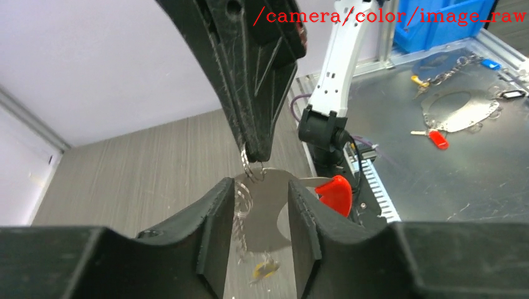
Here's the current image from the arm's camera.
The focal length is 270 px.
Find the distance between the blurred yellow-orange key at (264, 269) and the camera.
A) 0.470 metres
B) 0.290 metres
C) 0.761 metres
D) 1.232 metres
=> A
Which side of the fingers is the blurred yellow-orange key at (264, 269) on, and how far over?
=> Right: 0.004 metres.
